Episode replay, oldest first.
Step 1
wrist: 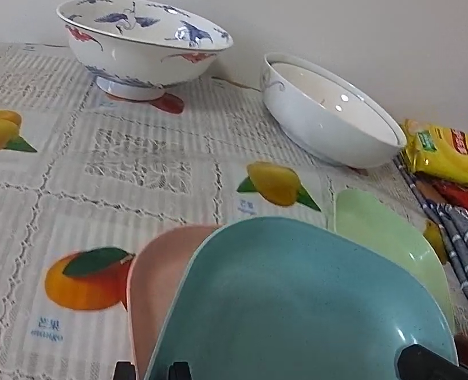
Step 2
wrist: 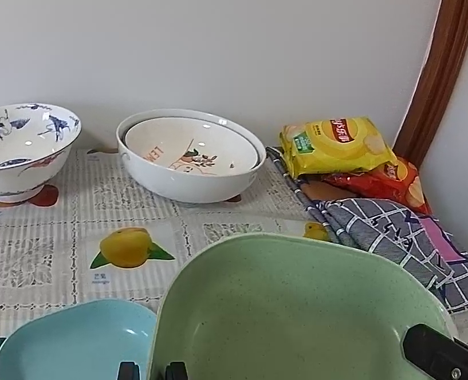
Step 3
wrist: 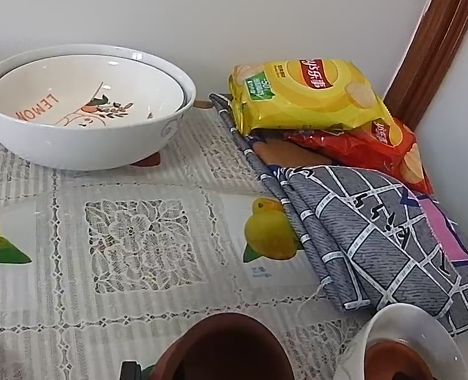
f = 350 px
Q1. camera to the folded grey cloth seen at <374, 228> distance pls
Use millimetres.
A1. 265 millimetres

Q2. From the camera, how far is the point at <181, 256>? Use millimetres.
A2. 254 millimetres

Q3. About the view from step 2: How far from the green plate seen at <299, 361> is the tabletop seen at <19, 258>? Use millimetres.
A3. 302 millimetres

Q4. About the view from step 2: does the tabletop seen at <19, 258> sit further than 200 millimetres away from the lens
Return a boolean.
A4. true

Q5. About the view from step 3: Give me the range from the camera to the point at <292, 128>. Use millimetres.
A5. 398 millimetres

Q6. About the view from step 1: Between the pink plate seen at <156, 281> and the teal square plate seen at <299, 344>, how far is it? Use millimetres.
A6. 78 millimetres

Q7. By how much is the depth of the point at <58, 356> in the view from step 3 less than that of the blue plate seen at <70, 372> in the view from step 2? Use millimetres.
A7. 58 millimetres

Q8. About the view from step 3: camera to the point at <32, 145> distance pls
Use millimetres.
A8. 229 millimetres

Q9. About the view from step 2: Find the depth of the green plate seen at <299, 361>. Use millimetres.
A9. 140 millimetres

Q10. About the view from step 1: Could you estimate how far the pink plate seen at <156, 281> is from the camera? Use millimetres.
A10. 172 millimetres

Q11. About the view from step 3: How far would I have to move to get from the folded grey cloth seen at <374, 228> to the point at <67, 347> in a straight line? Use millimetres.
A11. 237 millimetres

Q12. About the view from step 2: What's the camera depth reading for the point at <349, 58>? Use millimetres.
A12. 611 millimetres

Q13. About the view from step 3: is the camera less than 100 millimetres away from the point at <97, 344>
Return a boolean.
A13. false

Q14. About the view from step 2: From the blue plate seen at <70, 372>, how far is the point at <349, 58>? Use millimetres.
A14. 654 millimetres

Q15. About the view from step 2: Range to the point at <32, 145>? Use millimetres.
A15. 439 millimetres

